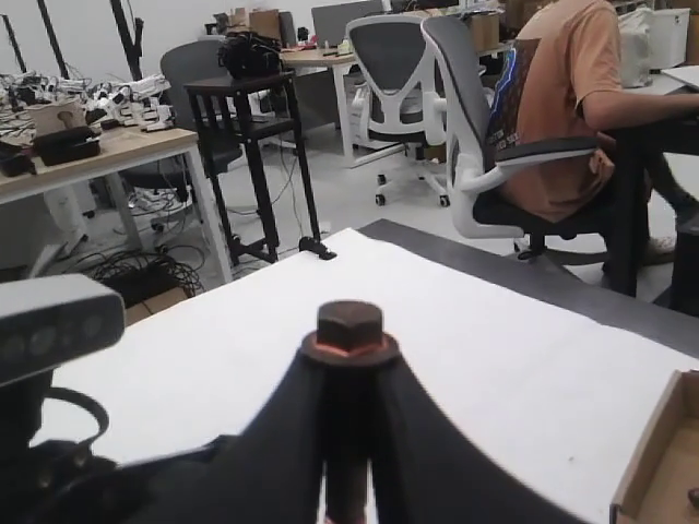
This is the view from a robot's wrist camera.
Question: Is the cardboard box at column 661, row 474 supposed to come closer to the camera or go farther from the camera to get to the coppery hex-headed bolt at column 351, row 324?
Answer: closer

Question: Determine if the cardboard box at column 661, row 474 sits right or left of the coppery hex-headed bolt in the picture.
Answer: right

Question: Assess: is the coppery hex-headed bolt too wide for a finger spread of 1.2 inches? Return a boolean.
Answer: False

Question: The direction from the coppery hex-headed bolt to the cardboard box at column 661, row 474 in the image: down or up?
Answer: down

